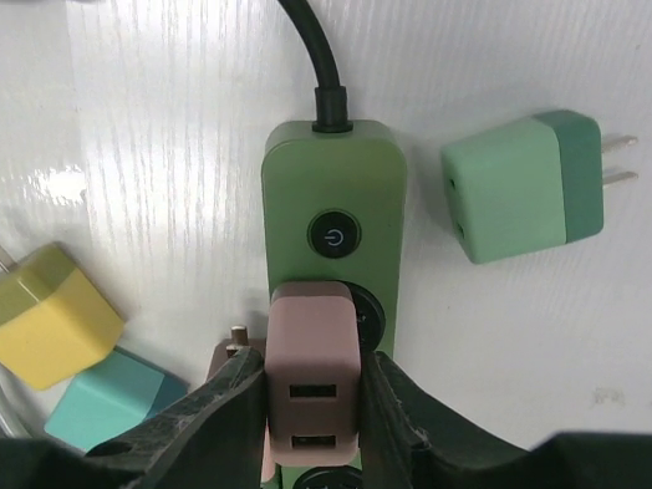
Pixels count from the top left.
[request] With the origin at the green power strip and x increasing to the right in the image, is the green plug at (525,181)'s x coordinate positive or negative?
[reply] positive
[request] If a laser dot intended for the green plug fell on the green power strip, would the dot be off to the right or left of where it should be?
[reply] left
